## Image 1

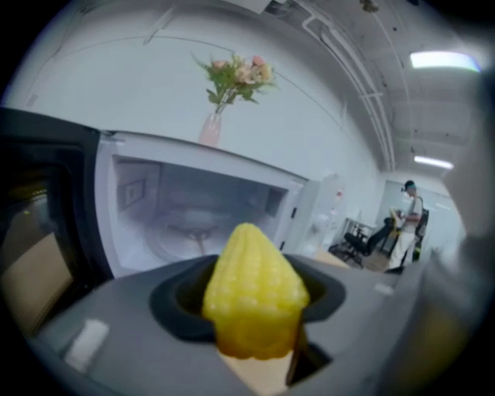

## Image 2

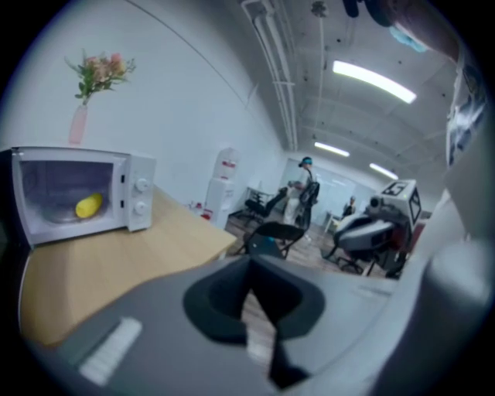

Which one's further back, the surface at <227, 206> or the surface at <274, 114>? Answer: surface at <274, 114>
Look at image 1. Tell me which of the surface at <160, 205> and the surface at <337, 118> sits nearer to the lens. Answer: surface at <160, 205>
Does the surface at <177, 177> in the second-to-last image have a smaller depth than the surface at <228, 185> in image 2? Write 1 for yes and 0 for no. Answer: 1
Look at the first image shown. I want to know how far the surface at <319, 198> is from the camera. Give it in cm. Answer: 20.9
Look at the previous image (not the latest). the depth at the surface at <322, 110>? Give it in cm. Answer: 115.1
